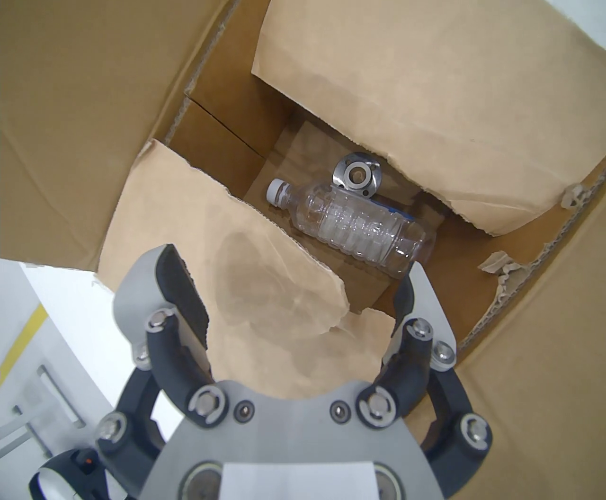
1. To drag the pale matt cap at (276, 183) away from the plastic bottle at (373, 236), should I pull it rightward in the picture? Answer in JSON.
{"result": "no"}
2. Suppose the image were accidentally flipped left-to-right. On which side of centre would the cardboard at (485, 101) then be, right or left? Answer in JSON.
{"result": "left"}
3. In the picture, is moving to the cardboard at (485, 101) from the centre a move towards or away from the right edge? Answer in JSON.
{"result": "towards"}
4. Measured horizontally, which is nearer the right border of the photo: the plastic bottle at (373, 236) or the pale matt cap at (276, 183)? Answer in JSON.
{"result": "the plastic bottle"}
